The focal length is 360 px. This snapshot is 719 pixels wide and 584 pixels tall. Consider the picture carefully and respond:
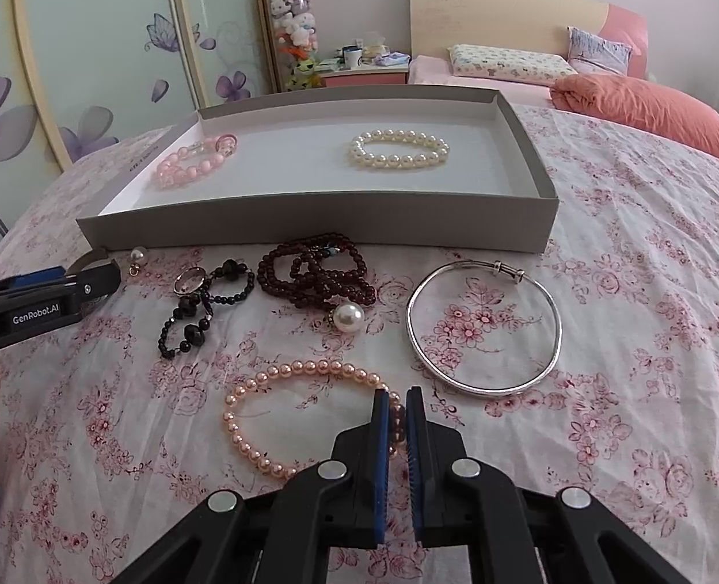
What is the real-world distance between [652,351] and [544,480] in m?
0.09

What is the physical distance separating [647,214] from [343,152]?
23.8 centimetres

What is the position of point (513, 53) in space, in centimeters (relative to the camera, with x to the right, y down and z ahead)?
(76.8, -128.5, 144.0)

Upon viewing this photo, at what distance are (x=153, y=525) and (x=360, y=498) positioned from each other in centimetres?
10.0

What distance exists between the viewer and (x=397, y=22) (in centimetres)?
162.9

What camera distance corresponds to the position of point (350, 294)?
0.16 m

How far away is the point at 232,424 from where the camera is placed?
4.97 inches

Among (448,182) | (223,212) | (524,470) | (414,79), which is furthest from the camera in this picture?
(414,79)

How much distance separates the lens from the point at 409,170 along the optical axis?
0.774 feet

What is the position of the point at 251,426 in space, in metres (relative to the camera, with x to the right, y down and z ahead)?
(-0.043, 0.051, 0.126)

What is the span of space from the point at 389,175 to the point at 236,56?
6.166ft

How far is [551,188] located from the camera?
154mm

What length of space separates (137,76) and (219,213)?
4.325ft

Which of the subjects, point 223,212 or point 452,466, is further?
point 223,212

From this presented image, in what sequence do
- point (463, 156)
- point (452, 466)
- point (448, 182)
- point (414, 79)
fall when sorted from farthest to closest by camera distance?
point (414, 79)
point (463, 156)
point (448, 182)
point (452, 466)

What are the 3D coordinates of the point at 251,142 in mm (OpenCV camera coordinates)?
(-106, -143, 310)

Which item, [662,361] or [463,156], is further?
[463,156]

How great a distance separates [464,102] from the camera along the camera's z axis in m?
0.29

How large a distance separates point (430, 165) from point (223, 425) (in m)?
0.21

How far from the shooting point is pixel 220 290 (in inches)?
7.06

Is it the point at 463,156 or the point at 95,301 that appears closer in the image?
the point at 95,301

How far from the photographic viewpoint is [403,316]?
15.4 centimetres

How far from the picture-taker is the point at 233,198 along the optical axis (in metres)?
0.17
